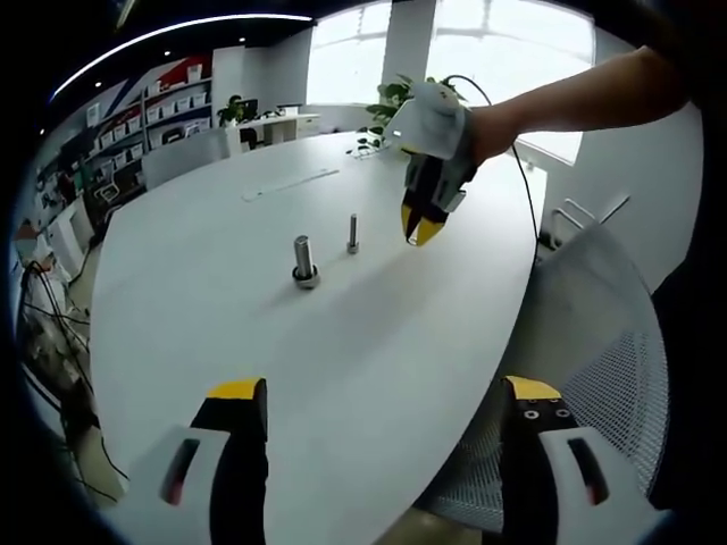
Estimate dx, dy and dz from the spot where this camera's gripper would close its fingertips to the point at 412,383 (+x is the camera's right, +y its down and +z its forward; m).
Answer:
(0.032, 0.043, 0.098)

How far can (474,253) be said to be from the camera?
0.389 meters

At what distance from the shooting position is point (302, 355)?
0.739 ft

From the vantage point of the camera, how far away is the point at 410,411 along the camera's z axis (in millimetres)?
192

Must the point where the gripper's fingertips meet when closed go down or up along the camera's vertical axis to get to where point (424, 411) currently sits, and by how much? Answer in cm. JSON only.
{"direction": "down", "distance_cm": 6.4}

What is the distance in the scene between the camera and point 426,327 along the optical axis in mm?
266

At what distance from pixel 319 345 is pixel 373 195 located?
0.398m

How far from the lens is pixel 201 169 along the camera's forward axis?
0.729 metres

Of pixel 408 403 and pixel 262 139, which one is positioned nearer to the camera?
pixel 408 403

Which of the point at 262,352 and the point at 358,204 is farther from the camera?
the point at 358,204

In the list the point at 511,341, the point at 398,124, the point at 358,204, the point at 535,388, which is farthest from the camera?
the point at 358,204

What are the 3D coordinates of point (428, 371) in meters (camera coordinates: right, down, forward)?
(0.053, 0.095, 0.224)

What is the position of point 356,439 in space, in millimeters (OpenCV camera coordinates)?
(-17, 137, 168)

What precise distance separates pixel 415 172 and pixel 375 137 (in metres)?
0.724

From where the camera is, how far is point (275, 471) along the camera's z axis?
0.442ft

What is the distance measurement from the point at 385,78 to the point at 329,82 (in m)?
1.094

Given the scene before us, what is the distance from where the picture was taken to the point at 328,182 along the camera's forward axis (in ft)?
1.912

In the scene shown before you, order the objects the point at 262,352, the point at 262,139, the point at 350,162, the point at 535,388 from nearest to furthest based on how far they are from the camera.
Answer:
the point at 535,388 < the point at 262,352 < the point at 350,162 < the point at 262,139

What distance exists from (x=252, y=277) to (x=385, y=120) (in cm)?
80.1

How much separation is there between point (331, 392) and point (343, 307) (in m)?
0.106

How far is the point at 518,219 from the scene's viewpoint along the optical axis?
0.542 meters

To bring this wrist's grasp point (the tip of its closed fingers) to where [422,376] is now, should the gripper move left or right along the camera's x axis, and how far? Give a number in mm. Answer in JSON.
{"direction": "right", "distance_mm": 42}

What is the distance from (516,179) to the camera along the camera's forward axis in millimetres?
904

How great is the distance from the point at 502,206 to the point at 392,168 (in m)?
0.366

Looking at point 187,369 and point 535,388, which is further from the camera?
point 187,369

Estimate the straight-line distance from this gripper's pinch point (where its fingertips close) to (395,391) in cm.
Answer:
10.4

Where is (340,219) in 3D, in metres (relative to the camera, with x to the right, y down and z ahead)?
(-0.067, -0.107, 0.434)
